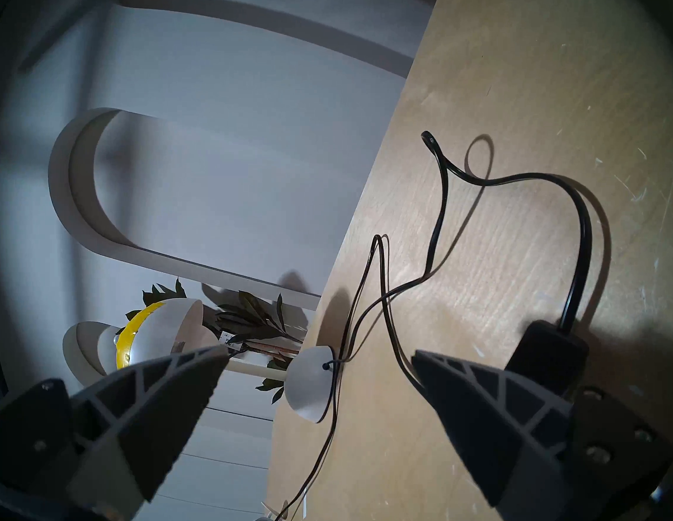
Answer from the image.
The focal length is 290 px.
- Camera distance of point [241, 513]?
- Looks like 1.90 metres.
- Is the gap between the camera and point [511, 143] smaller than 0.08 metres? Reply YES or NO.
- NO.
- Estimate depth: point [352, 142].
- Approximately 1.37 metres.
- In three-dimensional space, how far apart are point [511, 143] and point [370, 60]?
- ~1.55 metres
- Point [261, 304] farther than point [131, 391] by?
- 1.54 metres farther.
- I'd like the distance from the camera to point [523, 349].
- About 0.12 metres.
